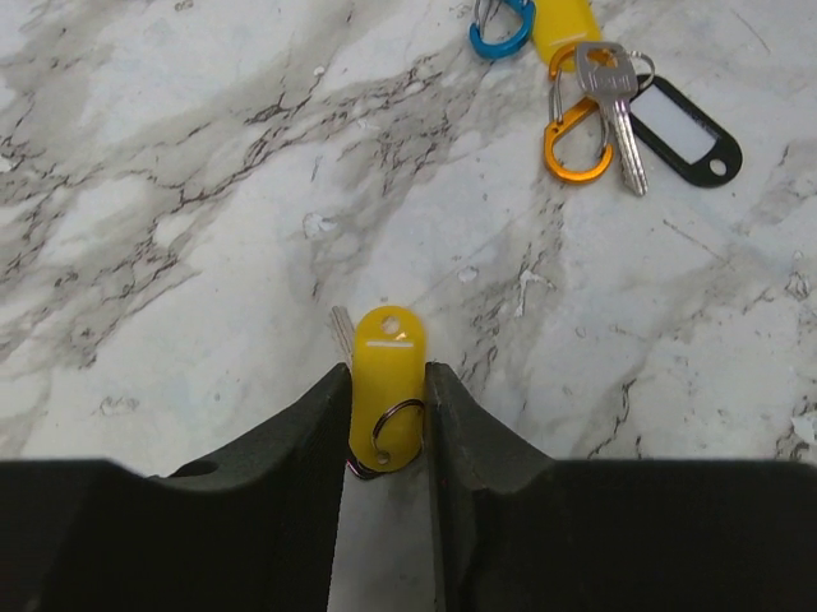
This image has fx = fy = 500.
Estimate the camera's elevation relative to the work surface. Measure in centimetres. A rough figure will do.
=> ~15 centimeters
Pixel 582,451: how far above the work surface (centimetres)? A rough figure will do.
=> ~0 centimeters
